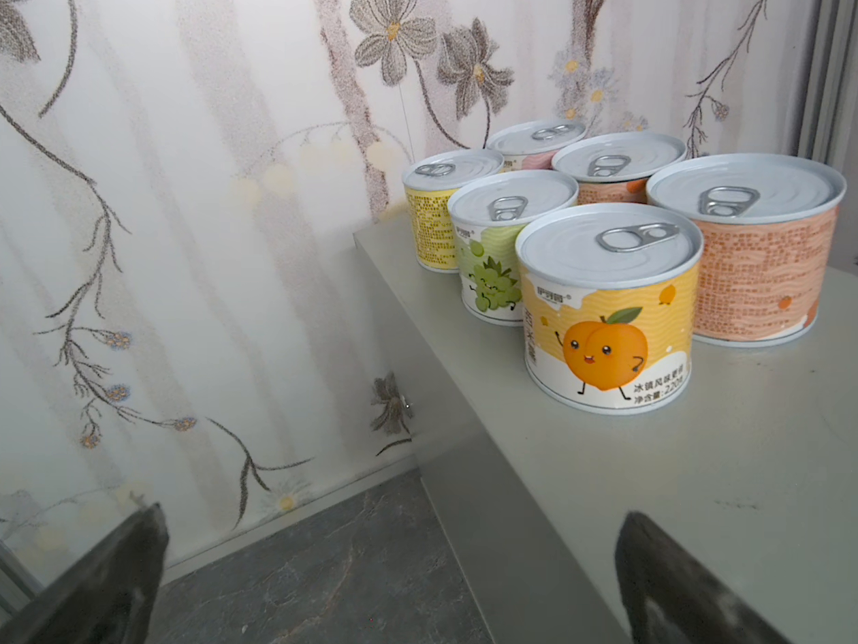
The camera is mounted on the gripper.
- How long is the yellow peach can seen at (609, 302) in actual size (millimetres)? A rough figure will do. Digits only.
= 95
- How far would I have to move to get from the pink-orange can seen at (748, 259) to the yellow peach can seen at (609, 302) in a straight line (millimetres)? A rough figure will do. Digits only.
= 73
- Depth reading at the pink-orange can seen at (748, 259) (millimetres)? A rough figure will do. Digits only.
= 196
